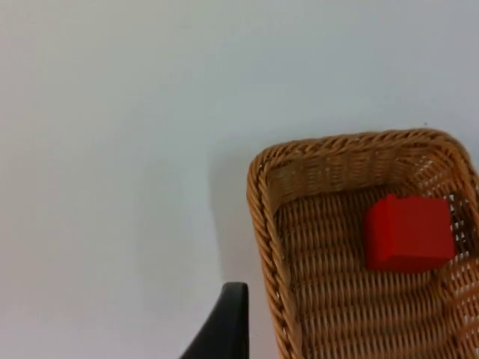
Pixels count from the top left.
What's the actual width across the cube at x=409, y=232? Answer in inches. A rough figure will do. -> The breadth of the cube at x=409, y=232 is about 3 inches.
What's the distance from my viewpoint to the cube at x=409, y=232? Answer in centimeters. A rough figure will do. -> The estimated depth of the cube at x=409, y=232 from the camera is 35 centimeters.
